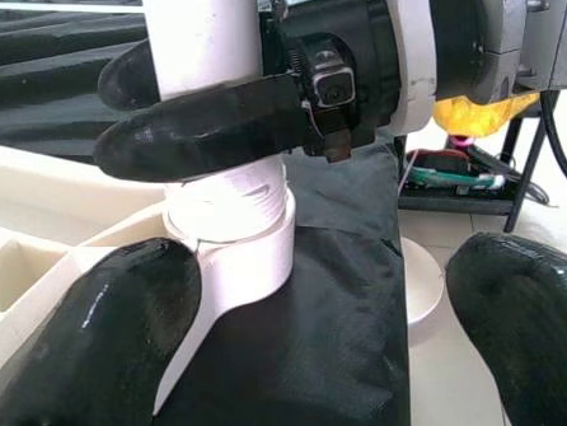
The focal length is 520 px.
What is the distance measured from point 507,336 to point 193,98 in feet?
0.38

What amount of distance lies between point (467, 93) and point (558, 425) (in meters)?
0.15

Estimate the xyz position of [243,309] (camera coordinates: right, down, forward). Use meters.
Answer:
(-0.020, 0.049, 0.256)

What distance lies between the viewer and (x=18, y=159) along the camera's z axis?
0.897 ft

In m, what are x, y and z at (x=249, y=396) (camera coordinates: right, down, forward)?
(-0.014, 0.078, 0.215)

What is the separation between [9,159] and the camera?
0.902 ft

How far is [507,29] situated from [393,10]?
0.141 ft

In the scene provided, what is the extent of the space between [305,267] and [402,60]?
14.2 centimetres

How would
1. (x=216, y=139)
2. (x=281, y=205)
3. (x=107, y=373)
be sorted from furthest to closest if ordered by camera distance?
1. (x=281, y=205)
2. (x=216, y=139)
3. (x=107, y=373)

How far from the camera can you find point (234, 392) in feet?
0.71

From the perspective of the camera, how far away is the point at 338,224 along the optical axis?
0.31m

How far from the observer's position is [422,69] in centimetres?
16.5

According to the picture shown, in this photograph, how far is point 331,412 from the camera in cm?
20.7

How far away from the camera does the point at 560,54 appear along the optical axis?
177 mm

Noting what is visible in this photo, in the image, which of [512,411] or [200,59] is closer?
[512,411]

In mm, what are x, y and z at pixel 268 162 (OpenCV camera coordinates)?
(-6, -19, 201)

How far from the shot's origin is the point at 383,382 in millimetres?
219

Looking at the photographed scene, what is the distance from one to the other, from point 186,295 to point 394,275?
0.640 ft

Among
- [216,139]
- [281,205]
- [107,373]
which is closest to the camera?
[107,373]

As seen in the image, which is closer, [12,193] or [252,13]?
[252,13]

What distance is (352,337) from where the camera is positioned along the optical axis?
23.9 cm

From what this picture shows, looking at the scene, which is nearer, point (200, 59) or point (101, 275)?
point (101, 275)

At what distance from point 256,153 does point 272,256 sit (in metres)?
0.09
